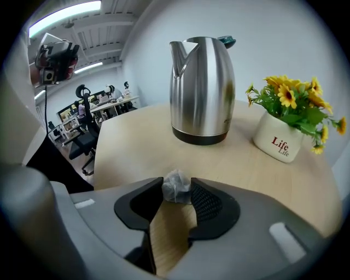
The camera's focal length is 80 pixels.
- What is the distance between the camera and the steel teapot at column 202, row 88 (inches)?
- 4.6 inches.
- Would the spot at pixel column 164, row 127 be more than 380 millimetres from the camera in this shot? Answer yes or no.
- No.
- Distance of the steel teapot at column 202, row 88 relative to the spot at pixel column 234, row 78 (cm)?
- 7.5 centimetres.
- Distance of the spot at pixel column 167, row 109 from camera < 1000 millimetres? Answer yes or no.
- Yes.
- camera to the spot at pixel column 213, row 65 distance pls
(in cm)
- 9.9 centimetres.
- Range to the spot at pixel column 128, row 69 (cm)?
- 240.1 centimetres.
